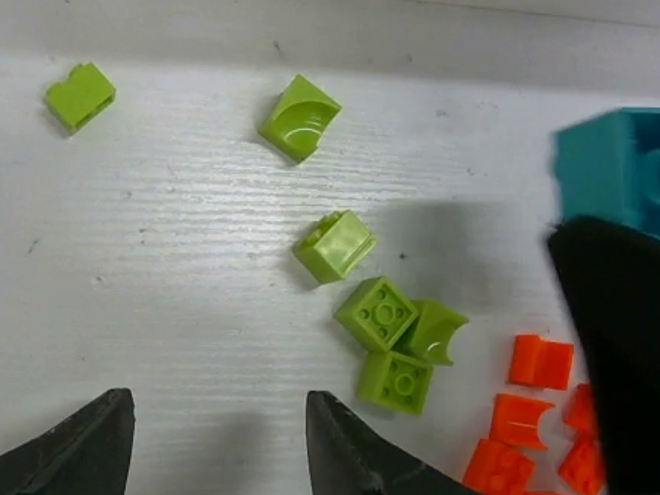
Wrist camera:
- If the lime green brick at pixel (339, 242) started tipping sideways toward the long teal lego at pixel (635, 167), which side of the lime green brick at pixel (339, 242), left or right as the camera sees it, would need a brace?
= right
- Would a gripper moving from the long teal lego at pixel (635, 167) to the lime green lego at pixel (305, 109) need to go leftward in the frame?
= yes
